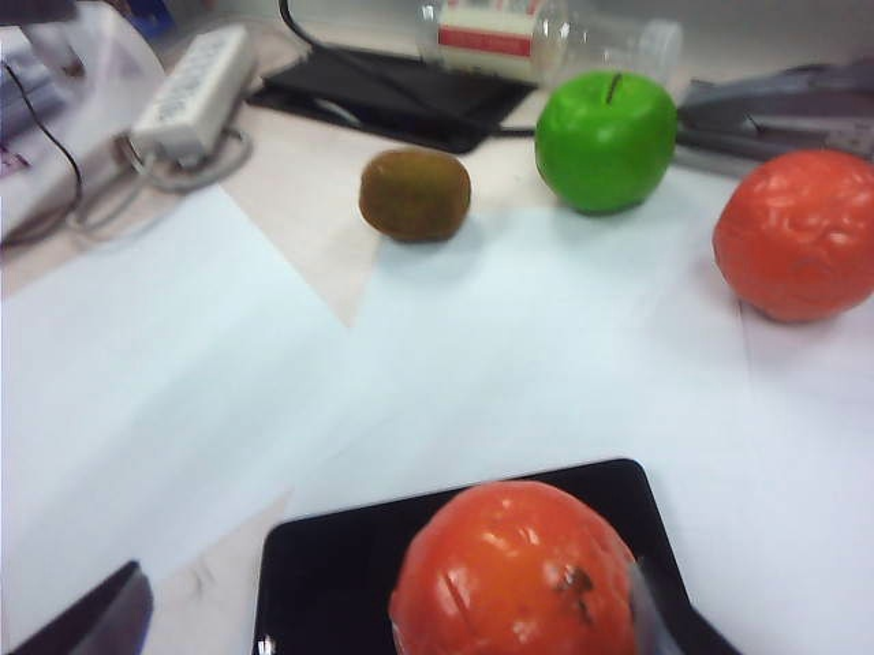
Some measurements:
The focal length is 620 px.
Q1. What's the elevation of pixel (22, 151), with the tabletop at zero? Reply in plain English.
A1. Measured up from the tabletop, pixel (22, 151) is at 1.3 inches.

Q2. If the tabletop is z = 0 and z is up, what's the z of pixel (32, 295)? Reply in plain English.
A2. Measured up from the tabletop, pixel (32, 295) is at 0.0 inches.

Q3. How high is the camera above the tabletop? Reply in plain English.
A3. The camera is 10.2 inches above the tabletop.

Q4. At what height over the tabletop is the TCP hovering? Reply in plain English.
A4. The tool tip's height over the tabletop is 6.6 inches.

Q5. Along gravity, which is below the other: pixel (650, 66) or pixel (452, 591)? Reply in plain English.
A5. The one that's lower is pixel (650, 66).

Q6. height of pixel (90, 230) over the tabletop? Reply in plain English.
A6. Measured up from the tabletop, pixel (90, 230) is at 0.0 inches.

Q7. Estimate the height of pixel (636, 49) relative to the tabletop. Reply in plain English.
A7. Relative to the tabletop, the height of pixel (636, 49) is 1.4 inches.

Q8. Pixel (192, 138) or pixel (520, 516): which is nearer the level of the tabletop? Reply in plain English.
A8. The one that's lower is pixel (192, 138).

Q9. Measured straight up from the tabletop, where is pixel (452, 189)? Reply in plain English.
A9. Pixel (452, 189) is 1.5 inches above the tabletop.

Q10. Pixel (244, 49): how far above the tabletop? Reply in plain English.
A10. Measured up from the tabletop, pixel (244, 49) is at 1.0 inches.

